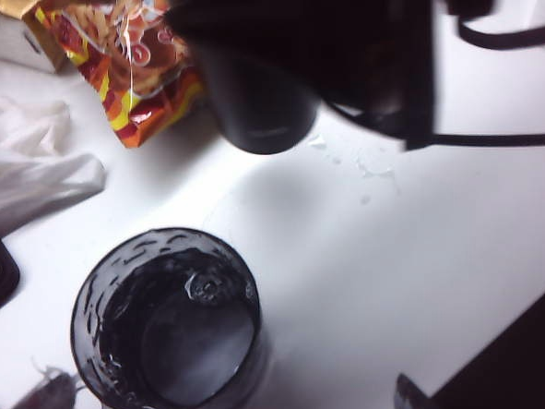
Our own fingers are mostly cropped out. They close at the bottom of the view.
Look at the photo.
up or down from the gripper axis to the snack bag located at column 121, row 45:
up
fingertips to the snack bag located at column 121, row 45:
10 in
